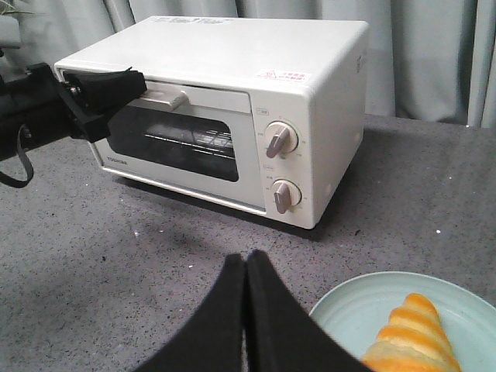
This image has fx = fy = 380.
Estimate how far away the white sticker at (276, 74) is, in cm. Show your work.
Actual size ≈ 5.3 cm
Endpoints: (257, 73), (308, 77)
Size in pixels = √((308 − 257)² + (77 − 73)²) = 51 px
Depth = focal length × actual size / size in pixels = 380 × 5.3 / 51 = 39.5 cm
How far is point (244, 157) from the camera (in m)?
0.438
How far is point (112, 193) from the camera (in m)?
0.596
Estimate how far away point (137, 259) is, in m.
0.479
